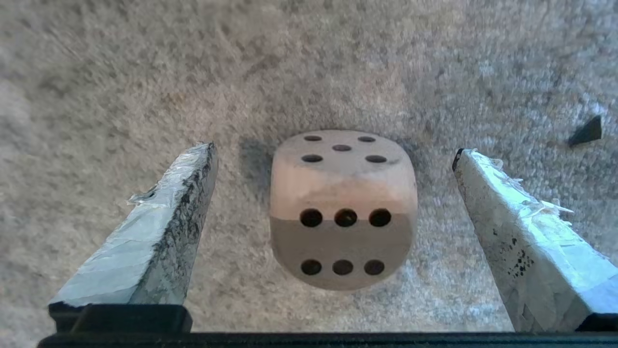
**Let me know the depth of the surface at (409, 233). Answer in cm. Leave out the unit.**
10.6

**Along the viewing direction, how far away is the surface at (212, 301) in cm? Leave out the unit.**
19.8

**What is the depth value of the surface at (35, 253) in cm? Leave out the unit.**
18.3

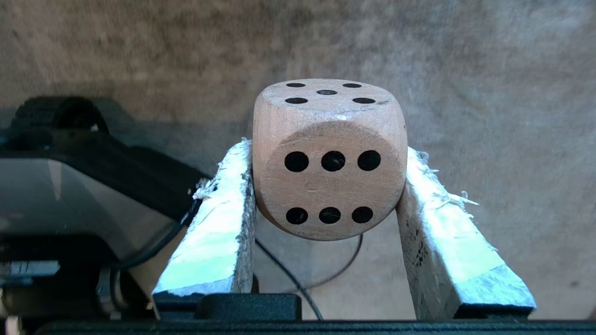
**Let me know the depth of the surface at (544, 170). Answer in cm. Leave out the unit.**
64.9

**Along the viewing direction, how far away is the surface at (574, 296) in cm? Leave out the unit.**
88.2

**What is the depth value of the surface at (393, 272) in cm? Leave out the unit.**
79.2

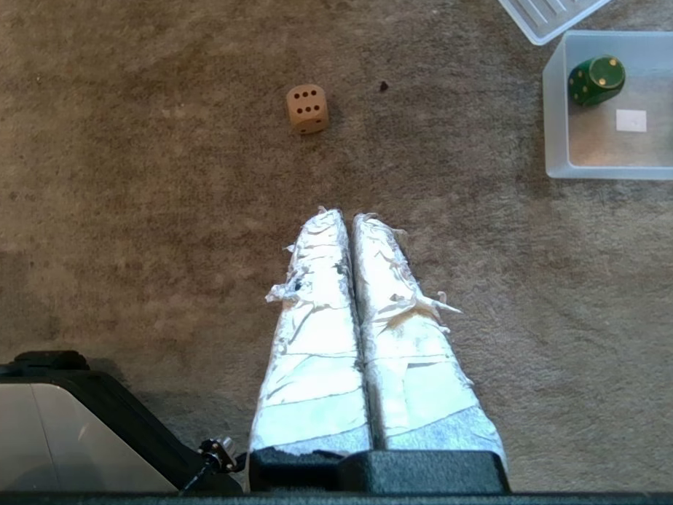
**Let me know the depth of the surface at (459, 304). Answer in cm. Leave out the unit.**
65.0

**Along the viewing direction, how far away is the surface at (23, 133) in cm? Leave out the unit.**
65.9

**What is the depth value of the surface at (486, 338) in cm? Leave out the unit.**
64.6

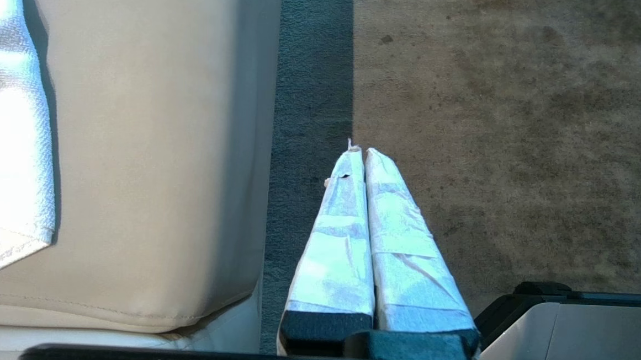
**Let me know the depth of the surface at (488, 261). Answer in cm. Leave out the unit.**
65.1

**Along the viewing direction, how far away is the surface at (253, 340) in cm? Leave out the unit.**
42.8

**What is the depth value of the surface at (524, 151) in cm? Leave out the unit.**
68.5

